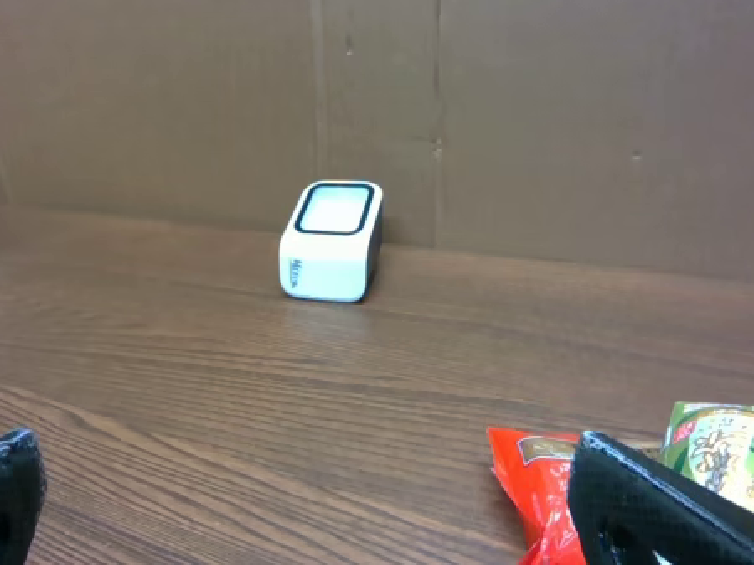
(1) distance gripper fingertips→the red bag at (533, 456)? (Unit: centimetres)
Solution: 23.9 cm
(2) gripper to the green packet at (741, 448): go left or go right?
Solution: right
(3) How far ahead of the fingertips is the green packet at (741, 448), measured along the gripper's pointing direction? (Unit: centimetres)
Solution: 9.6 cm
